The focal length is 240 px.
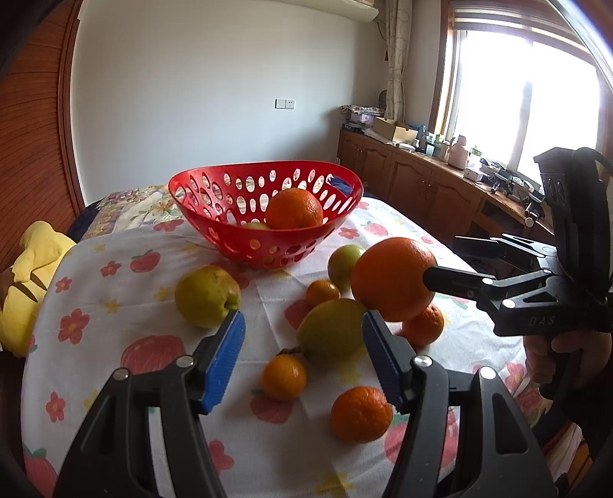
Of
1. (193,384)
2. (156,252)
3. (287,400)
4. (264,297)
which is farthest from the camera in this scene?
(156,252)

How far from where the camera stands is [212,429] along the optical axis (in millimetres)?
133

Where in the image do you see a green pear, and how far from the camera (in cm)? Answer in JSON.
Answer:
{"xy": [331, 331], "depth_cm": 17.7}

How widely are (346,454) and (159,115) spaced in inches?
85.11

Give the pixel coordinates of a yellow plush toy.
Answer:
(27,276)

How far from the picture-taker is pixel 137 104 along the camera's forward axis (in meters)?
1.233

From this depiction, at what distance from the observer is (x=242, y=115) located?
5.557 feet

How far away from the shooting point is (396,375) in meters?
0.069

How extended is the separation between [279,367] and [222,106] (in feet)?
6.670

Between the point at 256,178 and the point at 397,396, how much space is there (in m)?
0.381

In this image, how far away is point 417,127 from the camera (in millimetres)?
1579

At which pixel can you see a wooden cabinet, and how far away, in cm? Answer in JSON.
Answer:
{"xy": [422, 184], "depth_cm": 137.0}

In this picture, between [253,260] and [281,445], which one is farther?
[253,260]

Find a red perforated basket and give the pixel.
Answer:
[215, 215]

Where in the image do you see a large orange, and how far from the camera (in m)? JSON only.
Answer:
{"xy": [391, 278], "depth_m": 0.184}

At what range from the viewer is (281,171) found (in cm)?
38.7

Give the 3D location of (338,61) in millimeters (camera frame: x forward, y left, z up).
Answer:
(1612, -308, 1770)

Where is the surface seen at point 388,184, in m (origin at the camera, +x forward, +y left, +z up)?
(1.674, -0.642, 0.540)

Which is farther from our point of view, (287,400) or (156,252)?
(156,252)

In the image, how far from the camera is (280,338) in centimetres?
21.4

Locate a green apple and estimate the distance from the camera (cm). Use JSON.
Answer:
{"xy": [345, 262], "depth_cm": 25.5}

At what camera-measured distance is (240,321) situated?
10.9 centimetres

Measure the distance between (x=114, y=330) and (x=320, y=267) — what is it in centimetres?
26.5
